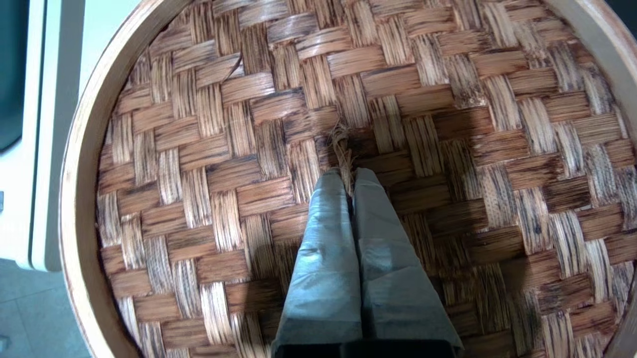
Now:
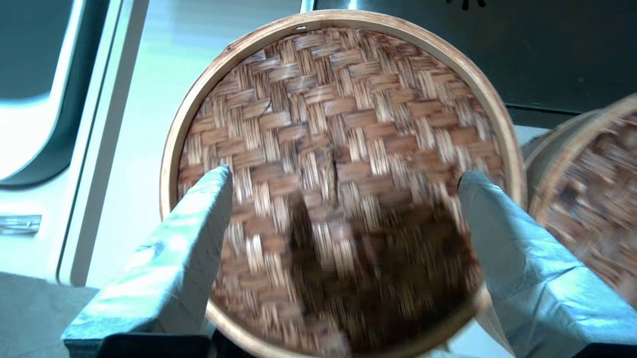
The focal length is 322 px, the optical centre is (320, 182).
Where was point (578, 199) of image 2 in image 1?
out of view
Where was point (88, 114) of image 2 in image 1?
[33, 77]
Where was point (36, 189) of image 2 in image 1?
out of view
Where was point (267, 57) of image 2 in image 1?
out of view
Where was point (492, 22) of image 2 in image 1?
out of view
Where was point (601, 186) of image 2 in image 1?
out of view
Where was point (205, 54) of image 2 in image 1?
out of view
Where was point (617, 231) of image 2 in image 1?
out of view
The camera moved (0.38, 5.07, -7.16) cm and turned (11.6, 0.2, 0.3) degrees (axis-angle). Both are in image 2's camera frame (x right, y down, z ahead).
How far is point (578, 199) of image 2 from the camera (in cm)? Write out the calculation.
In image 1: out of view, so can't triangulate
Estimated depth ~ 23.7 cm
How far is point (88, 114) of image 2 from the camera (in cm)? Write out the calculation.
In image 1: (33, 77)
Lens distortion: small
With the camera's turn undone = (33, 77) rotated by (-11.6, -0.2, -0.3) degrees = (43, 147)
Parallax in x = 43 - 88 = -45 px
Pixels from centre = 43 - 320 = -277 px
Depth = (focal length * move right - pixels from centre * move ahead) / parallax = (322 * 0.38 - (-277) * (-7.16)) / (-45) = (122.36 - 1983.32) / (-45) = -1860.96 / (-45) = 41.4 cm
